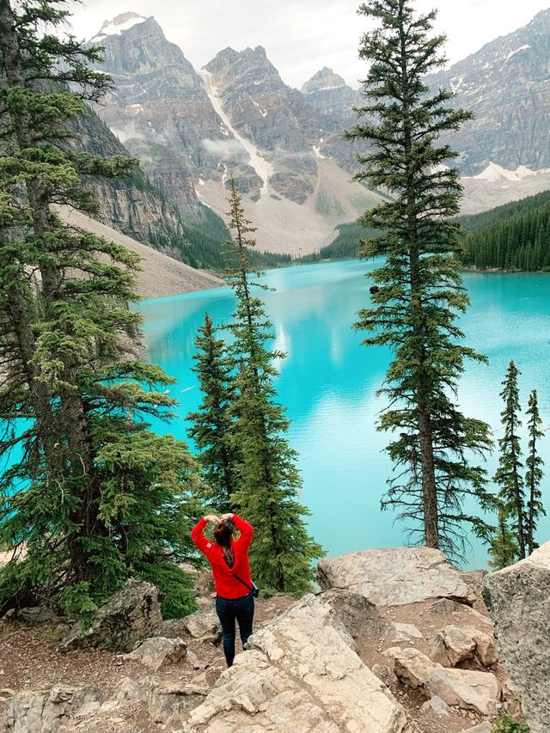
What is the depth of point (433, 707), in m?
5.336
